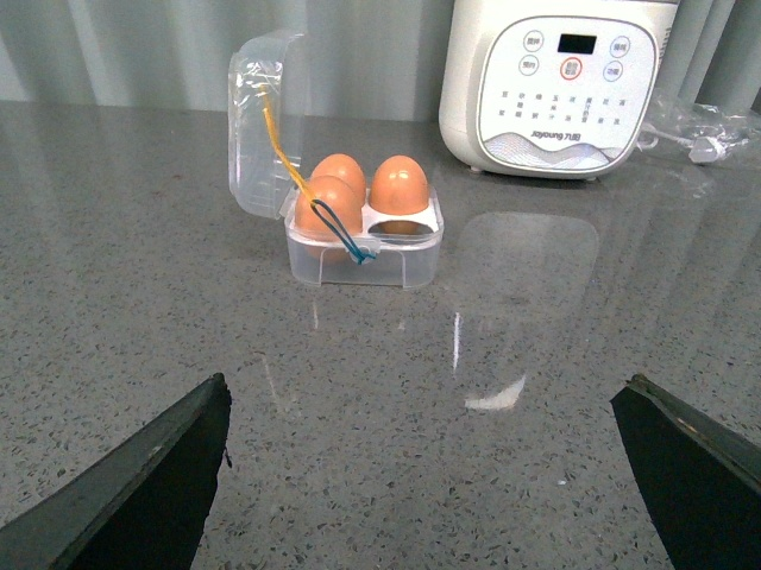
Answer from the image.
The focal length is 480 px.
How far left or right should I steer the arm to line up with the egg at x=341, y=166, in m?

0.034 m to the left.

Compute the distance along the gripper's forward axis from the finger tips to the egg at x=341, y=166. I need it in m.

0.241 m.

